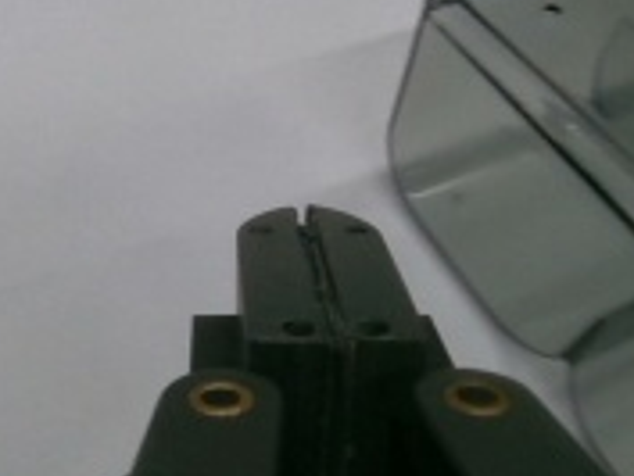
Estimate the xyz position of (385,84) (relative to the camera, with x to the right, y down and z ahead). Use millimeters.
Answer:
(17, -40, 203)

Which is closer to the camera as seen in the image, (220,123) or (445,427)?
(445,427)

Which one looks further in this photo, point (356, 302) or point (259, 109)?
point (259, 109)

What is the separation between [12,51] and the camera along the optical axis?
18.9 cm

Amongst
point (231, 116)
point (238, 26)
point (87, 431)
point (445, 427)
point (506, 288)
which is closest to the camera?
point (445, 427)

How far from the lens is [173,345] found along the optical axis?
0.486 ft

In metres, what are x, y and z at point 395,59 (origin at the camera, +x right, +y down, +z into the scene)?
(0.020, -0.047, 0.209)

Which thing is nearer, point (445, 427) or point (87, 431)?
point (445, 427)

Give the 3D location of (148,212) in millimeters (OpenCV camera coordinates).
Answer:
(-37, -5, 166)

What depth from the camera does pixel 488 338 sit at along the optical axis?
162 millimetres

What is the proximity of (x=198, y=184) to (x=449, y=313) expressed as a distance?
0.06m

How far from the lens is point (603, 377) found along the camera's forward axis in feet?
0.52

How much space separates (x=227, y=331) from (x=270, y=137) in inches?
4.02

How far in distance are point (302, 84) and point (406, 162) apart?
0.04 m

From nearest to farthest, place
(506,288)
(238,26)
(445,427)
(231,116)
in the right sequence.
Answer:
1. (445,427)
2. (506,288)
3. (231,116)
4. (238,26)

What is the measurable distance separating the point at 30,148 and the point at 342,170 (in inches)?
2.83

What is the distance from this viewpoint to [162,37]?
200mm

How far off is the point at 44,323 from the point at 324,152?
0.08m

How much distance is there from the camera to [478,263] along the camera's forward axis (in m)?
0.17

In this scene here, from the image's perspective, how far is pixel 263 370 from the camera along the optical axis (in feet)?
0.26

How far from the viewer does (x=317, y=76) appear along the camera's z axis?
201 millimetres

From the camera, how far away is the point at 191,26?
0.20m

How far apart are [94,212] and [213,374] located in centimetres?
9.8
